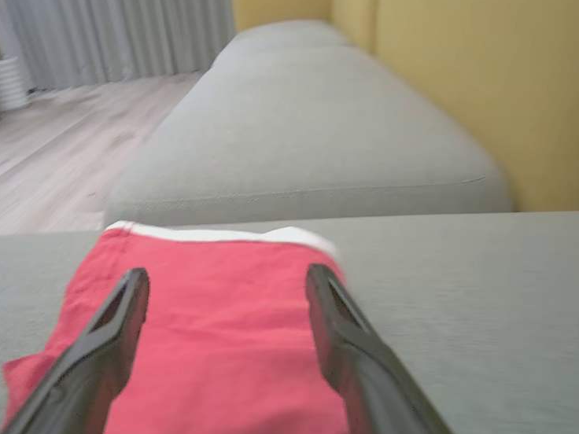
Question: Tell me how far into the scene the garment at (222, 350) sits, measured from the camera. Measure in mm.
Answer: ~155 millimetres

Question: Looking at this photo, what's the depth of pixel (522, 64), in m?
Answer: ~0.552 metres

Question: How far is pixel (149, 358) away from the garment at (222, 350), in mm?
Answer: ~31 millimetres

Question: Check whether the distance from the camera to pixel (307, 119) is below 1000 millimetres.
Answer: Yes

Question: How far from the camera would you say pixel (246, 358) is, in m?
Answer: ~0.152 metres

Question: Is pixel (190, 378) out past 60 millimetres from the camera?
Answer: Yes

